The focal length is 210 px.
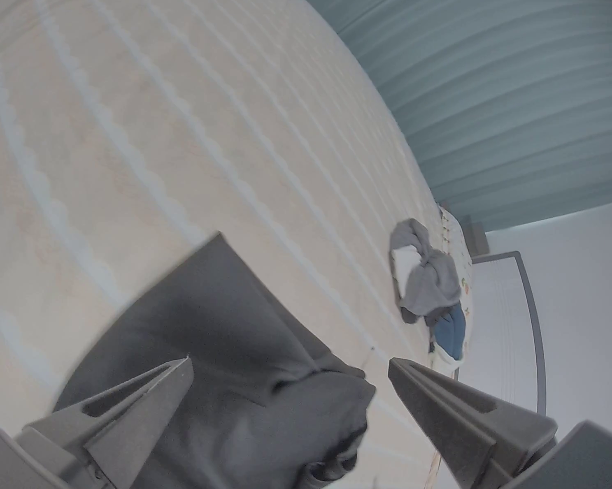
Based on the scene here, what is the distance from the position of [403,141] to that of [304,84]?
2.529 ft

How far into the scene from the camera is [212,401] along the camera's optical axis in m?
0.125

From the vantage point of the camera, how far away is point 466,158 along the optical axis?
1.198 meters

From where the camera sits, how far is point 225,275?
0.549 feet

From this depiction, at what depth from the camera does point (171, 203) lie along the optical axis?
0.518ft

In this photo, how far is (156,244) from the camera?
0.467 feet

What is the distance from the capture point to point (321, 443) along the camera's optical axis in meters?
0.179

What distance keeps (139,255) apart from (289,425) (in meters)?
0.198

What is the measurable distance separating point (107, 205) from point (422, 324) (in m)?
0.692

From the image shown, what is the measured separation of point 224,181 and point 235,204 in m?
0.026

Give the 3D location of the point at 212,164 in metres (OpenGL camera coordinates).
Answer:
(-0.092, 0.081, -0.195)

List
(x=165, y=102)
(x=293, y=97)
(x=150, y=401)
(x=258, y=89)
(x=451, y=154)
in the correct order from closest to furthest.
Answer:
1. (x=150, y=401)
2. (x=165, y=102)
3. (x=258, y=89)
4. (x=293, y=97)
5. (x=451, y=154)

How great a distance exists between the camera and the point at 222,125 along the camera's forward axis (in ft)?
0.702

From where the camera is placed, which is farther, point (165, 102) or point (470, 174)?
point (470, 174)

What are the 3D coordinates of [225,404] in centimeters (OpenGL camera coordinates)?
(-6.0, -12.3, -13.0)

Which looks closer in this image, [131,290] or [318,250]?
[131,290]

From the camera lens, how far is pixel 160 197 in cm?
15.2

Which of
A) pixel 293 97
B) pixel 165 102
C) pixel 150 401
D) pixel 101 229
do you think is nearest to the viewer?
pixel 150 401

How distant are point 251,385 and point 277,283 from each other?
0.102 metres

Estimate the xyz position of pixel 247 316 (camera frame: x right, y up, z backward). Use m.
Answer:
(-0.049, -0.061, -0.169)

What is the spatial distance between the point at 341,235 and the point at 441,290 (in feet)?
0.872

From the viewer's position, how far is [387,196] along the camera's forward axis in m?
0.522

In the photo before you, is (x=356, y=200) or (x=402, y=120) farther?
(x=402, y=120)
